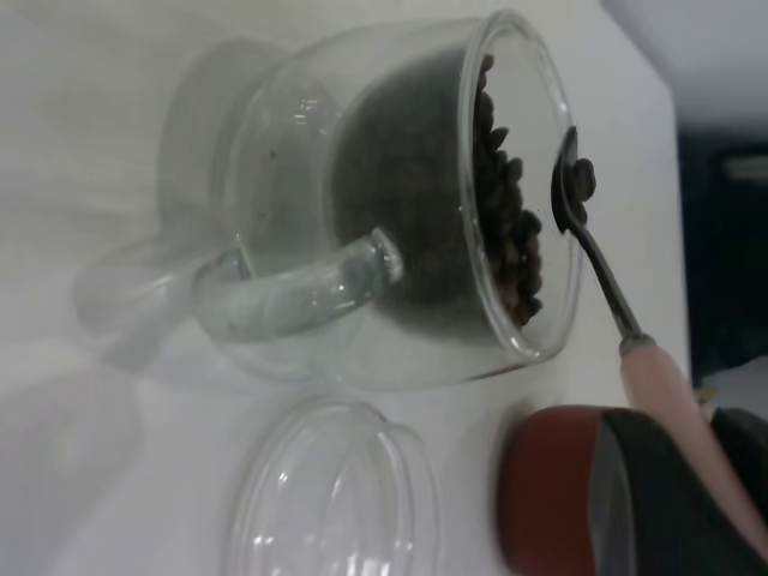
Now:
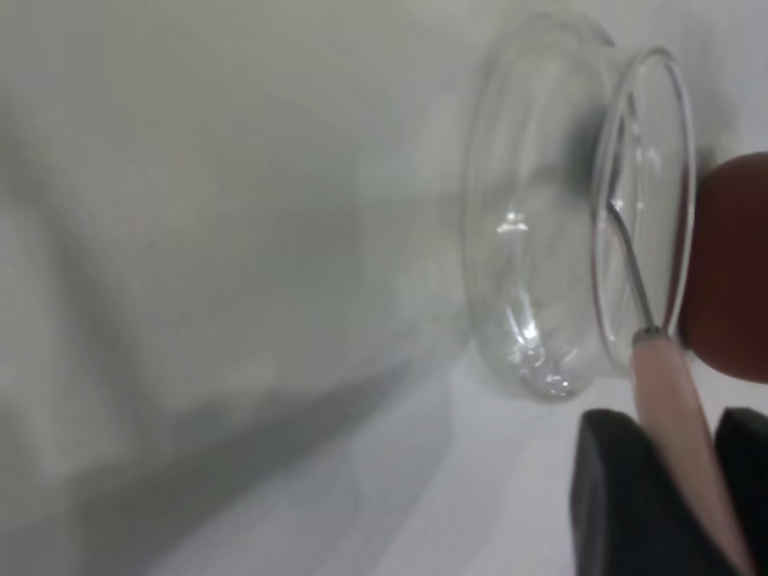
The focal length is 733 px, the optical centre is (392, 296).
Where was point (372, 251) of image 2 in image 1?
out of view
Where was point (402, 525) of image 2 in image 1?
out of view
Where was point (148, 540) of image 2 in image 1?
out of view
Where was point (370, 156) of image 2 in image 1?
[182, 538]
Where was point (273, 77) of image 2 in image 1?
[101, 519]
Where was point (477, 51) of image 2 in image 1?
[274, 427]
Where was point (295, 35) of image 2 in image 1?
[119, 484]
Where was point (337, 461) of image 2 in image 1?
out of view
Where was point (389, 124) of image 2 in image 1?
[198, 509]
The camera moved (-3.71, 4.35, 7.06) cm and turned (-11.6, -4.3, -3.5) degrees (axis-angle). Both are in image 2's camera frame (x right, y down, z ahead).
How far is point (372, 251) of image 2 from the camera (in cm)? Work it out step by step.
Same point in image 1: out of view, so can't triangulate
Depth ≈ 13.1 cm
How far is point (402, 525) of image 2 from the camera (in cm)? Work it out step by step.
Same point in image 1: out of view, so can't triangulate
Depth ≈ 14.9 cm
